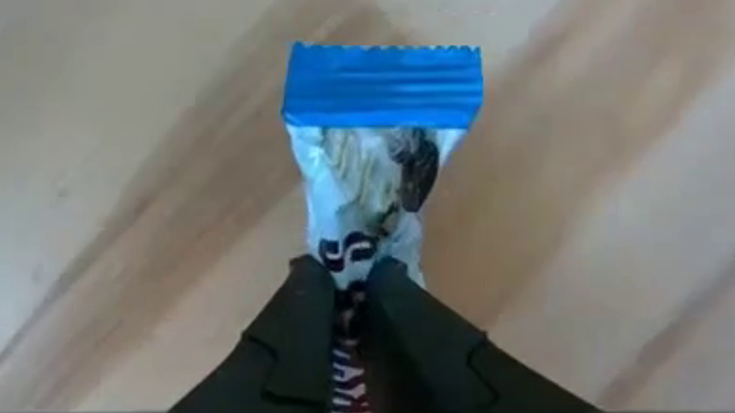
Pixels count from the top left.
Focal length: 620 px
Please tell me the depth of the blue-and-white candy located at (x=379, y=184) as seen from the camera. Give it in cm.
That's 10.3 cm.
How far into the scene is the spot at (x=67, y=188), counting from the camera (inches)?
4.1 in, roughly.
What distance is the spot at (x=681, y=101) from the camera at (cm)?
About 13.9 cm.
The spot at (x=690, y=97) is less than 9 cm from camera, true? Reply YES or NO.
NO
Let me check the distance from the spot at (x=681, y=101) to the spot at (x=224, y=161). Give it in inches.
It's about 3.9 in.
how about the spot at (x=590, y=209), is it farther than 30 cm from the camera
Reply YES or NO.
NO
